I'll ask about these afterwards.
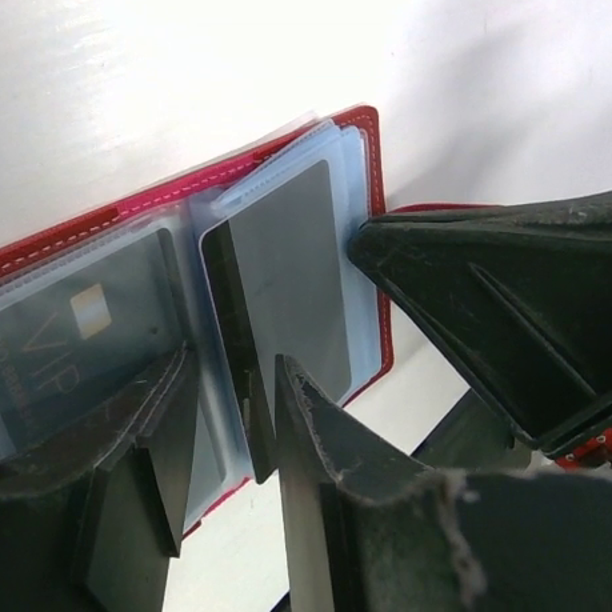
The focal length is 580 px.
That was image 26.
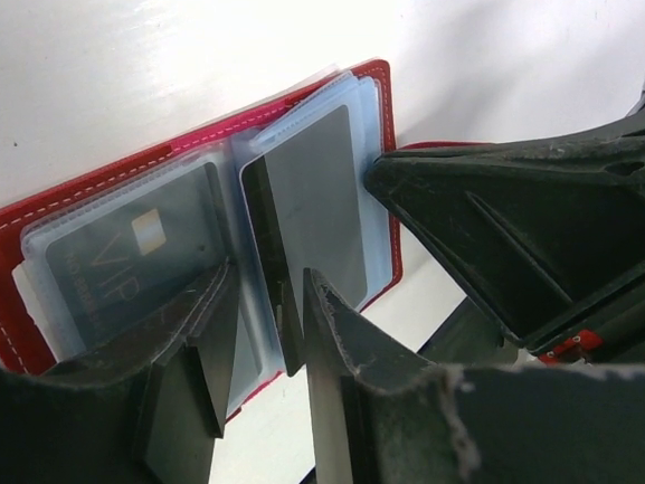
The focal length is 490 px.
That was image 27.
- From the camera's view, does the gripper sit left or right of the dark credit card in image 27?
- Right.
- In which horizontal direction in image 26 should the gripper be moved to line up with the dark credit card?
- Left.
